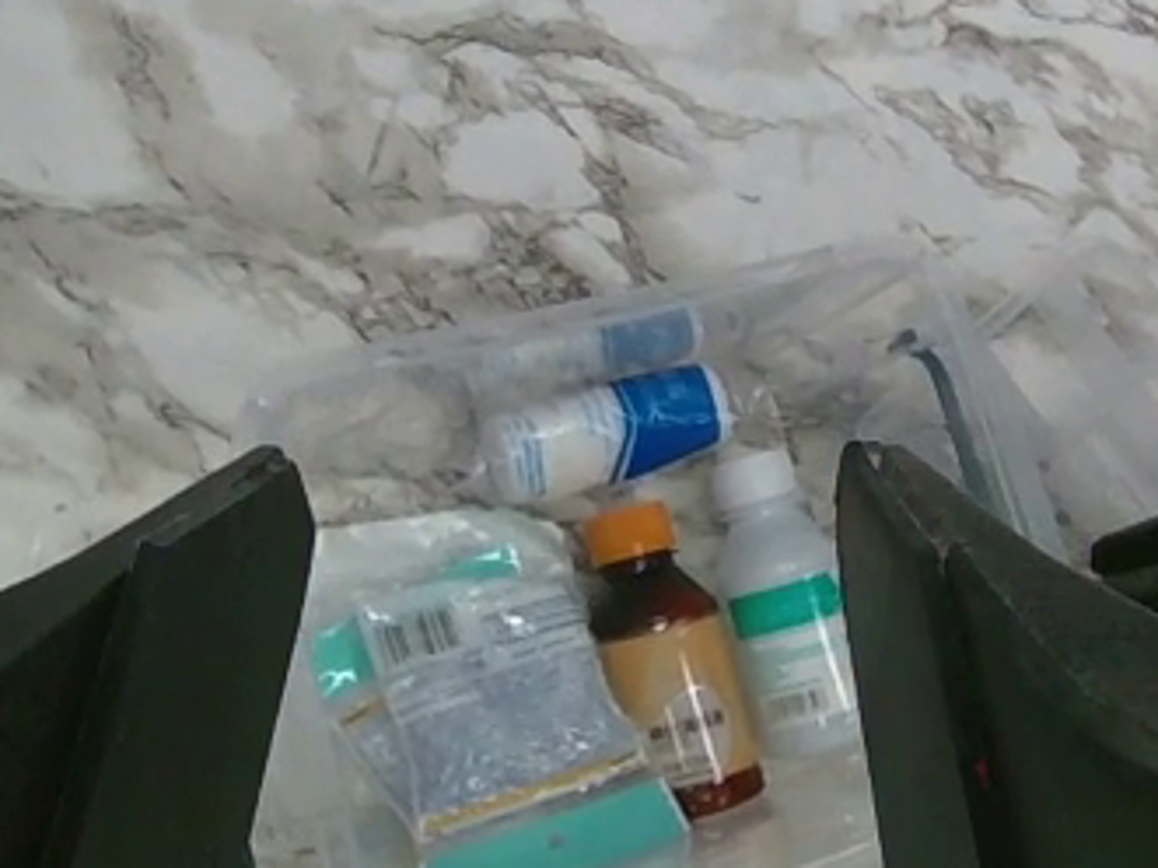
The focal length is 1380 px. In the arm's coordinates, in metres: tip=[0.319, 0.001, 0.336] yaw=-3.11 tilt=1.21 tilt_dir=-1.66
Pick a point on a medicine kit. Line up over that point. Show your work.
Medicine kit: at (565, 747)
Where the gripper would land: (299, 654)
Gap right in the picture ≈ 0.077 m
Gap up in the picture ≈ -0.028 m
Picture right, in the arm's axes = (cos(yaw), sin(yaw)) = (cos(-3.11), sin(-3.11)) = (-1.000, -0.032)
Picture up, in the arm's axes = (-sin(yaw), cos(yaw)) = (0.032, -1.000)
Move = gap right · picture right + gap up · picture up = 0.077 · (-1.000, -0.032) + (-0.028) · (0.032, -1.000) = (-0.078, 0.026) m
New position = tip + move = (0.319, 0.001) + (-0.078, 0.026) = (0.241, 0.027) m
Distance to move = √((-0.078)² + 0.026²) = 0.082 m
Lined up before the move (within 0.02 m)? 0.082 ≥ 0.02, so no
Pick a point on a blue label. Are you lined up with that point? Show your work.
Blue label: at (673, 421)
Where the gripper would land: (299, 654)
Gap right in the picture ≈ 0.115 m
Gap up in the picture ≈ 0.076 m
Picture right, in the arm's axes = (cos(yaw), sin(yaw)) = (cos(-3.11), sin(-3.11)) = (-1.000, -0.032)
Picture up, in the arm's axes = (-sin(yaw), cos(yaw)) = (0.032, -1.000)
Move = gap right · picture right + gap up · picture up = 0.115 · (-1.000, -0.032) + 0.076 · (0.032, -1.000) = (-0.113, -0.080) m
New position = tip + move = (0.319, 0.001) + (-0.113, -0.080) = (0.206, -0.079) m
Distance to move = √((-0.113)² + (-0.080)²) = 0.138 m
Lined up (within 0.02 m)? 0.138 ≥ 0.02, so no
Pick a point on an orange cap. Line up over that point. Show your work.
Orange cap: at (627, 530)
Where the gripper would land: (299, 654)
Gap right in the picture ≈ 0.099 m
Gap up in the picture ≈ 0.039 m
Picture right, in the arm's axes = (cos(yaw), sin(yaw)) = (cos(-3.11), sin(-3.11)) = (-1.000, -0.032)
Picture up, in the arm's axes = (-sin(yaw), cos(yaw)) = (0.032, -1.000)
Move = gap right · picture right + gap up · picture up = 0.099 · (-1.000, -0.032) + 0.039 · (0.032, -1.000) = (-0.098, -0.042) m
New position = tip + move = (0.319, 0.001) + (-0.098, -0.042) = (0.221, -0.041) m
Distance to move = √((-0.098)² + (-0.042)²) = 0.107 m
Lined up before the move (within 0.02 m)? 0.107 ≥ 0.02, so no
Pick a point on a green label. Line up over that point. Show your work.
Green label: at (767, 614)
Where the gripper would land: (299, 654)
Gap right in the picture ≈ 0.146 m
Gap up in the picture ≈ 0.012 m
Picture right, in the arm's axes = (cos(yaw), sin(yaw)) = (cos(-3.11), sin(-3.11)) = (-1.000, -0.032)
Picture up, in the arm's axes = (-sin(yaw), cos(yaw)) = (0.032, -1.000)
Move = gap right · picture right + gap up · picture up = 0.146 · (-1.000, -0.032) + 0.012 · (0.032, -1.000) = (-0.146, -0.017) m
New position = tip + move = (0.319, 0.001) + (-0.146, -0.017) = (0.173, -0.016) m
Distance to move = √((-0.146)² + (-0.017)²) = 0.147 m
Lined up before the move (within 0.02 m)? 0.147 ≥ 0.02, so no
